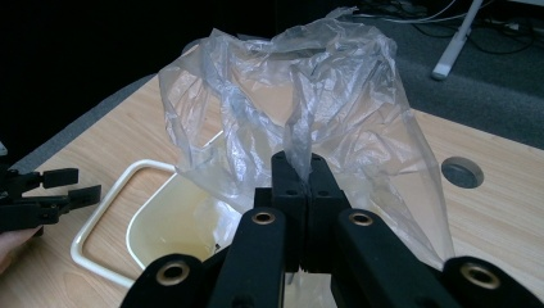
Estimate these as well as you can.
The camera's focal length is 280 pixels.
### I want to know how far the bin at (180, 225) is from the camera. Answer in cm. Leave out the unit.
25.2

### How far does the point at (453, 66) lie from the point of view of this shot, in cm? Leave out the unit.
141.2

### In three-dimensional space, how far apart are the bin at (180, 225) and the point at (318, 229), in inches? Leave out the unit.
8.0

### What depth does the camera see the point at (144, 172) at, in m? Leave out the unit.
0.416

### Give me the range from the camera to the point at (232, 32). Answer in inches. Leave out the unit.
59.1

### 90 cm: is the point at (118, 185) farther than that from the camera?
Nope

